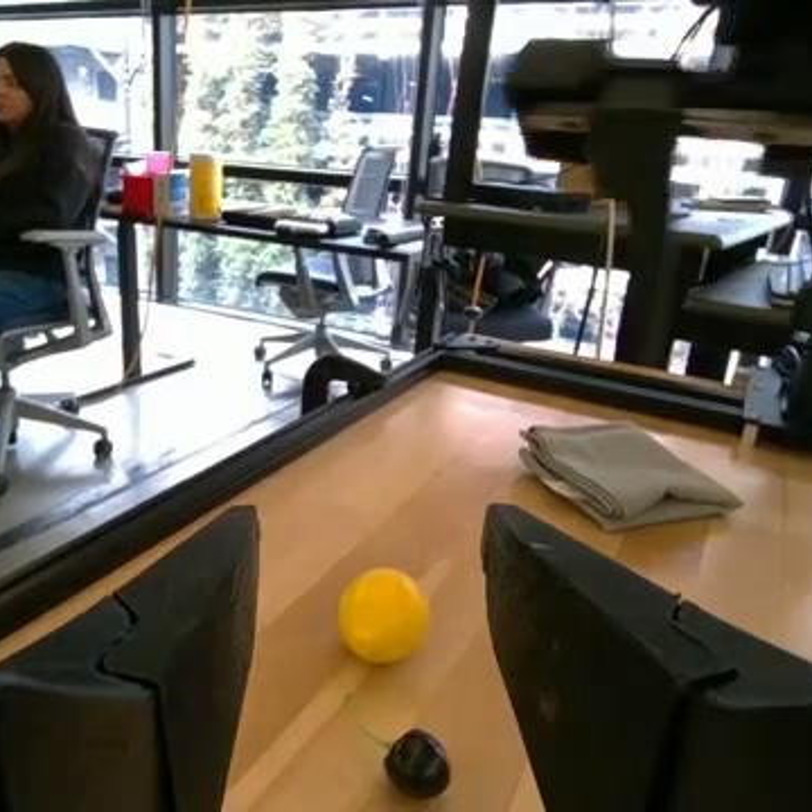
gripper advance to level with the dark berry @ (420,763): 123 mm
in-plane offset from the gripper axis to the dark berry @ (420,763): right: 33 mm, then down: 169 mm
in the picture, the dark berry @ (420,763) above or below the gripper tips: below
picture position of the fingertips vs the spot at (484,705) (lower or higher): higher
